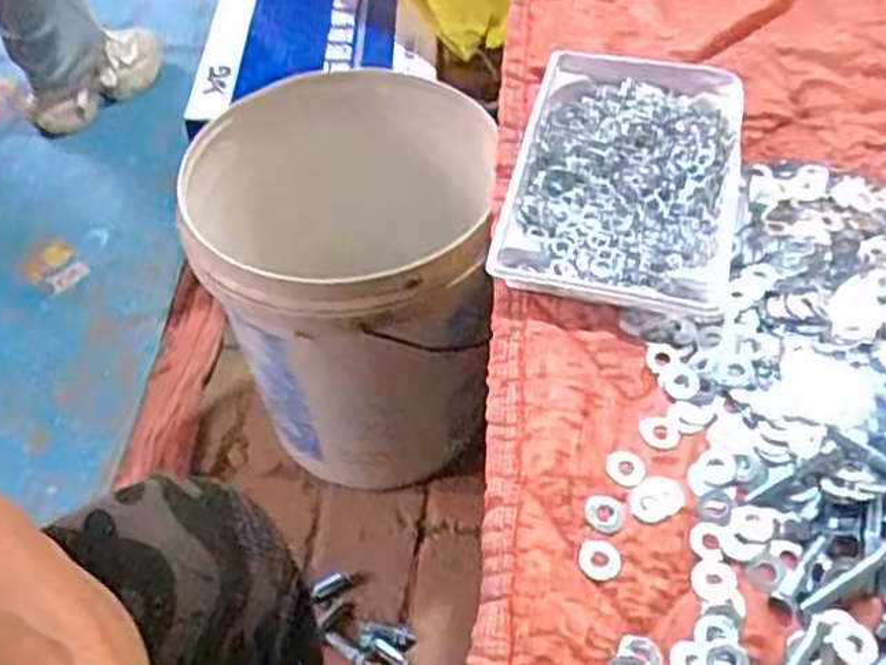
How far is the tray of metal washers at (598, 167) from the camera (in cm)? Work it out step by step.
Edge pixels: (639, 57), (603, 304)
Physical span ≈ 18.1 cm
Span in pixels = √((639 − 603)² + (304 − 57)²) = 250 px
Focal length ≈ 890 px
Distance from the camera = focal length × physical span ÷ span in pixels = 890 × 18.1 ÷ 250 = 64.4 cm
